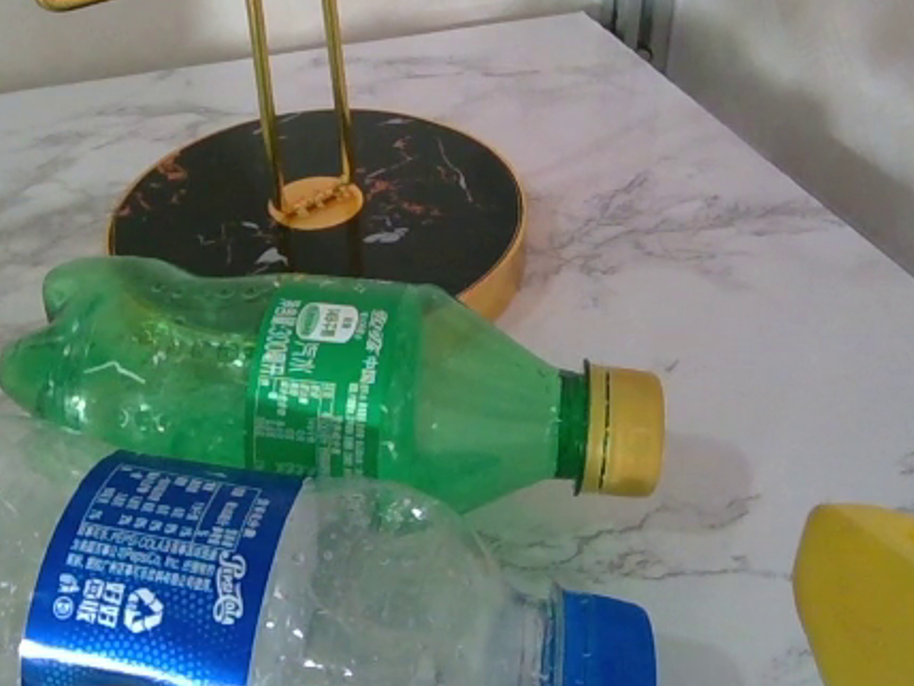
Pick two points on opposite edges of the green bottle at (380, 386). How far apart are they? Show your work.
True size ≈ 15.4 cm
Opposite edges: (43, 327), (664, 437)
Size in pixels = sqrt((664 - 43)^2 + (437 - 327)^2) = 631 px
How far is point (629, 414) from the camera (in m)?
0.19
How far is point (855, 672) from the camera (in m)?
0.08
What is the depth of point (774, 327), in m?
0.28
